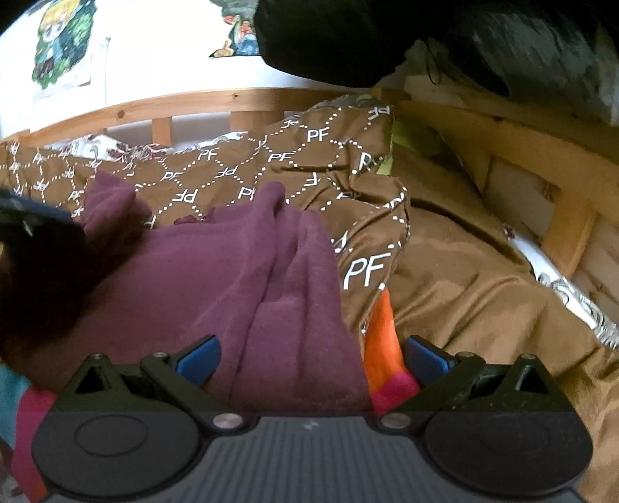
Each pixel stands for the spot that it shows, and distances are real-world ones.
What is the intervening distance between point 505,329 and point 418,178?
24.1cm

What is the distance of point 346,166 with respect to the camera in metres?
0.34

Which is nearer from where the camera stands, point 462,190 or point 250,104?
point 462,190

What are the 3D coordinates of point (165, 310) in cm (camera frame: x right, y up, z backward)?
(-11.4, -3.2, -19.8)

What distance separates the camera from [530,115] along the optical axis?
0.744ft

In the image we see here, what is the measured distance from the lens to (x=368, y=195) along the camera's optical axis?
0.29m

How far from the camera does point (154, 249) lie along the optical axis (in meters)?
0.27

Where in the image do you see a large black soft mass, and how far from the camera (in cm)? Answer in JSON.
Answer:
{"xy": [348, 35], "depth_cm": 27.6}

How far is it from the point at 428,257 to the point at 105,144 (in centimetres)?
70.4

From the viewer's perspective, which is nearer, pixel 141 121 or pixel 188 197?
pixel 188 197

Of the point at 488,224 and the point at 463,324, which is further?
the point at 488,224

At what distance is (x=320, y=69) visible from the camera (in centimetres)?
34.5

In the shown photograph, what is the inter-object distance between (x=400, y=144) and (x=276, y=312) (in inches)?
12.19

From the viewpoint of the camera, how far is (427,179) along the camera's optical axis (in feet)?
1.03

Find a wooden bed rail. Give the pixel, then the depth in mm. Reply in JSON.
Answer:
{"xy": [231, 101], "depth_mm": 531}

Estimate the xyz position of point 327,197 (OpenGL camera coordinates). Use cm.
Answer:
(1.7, 8.2, -32.2)

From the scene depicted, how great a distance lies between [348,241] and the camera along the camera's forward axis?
0.23 meters

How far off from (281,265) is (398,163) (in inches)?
8.65

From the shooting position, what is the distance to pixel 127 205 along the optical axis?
0.769 ft
